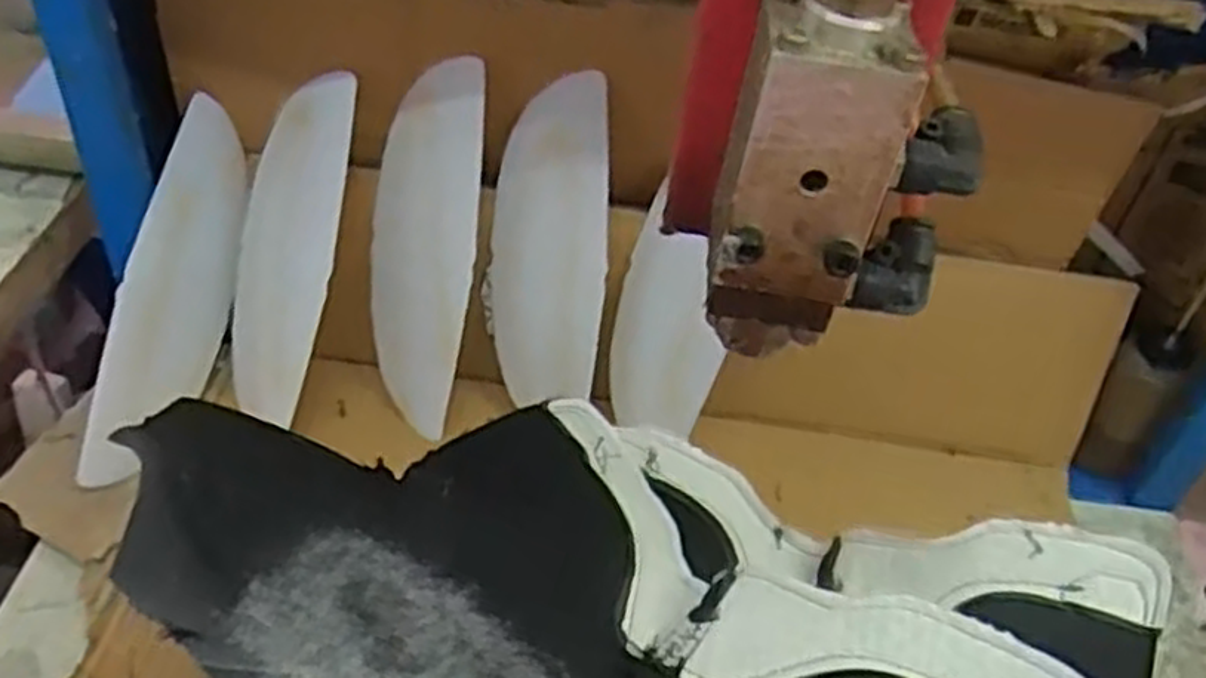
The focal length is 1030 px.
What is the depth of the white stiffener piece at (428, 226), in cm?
60.4
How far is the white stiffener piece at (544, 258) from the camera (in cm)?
59.5
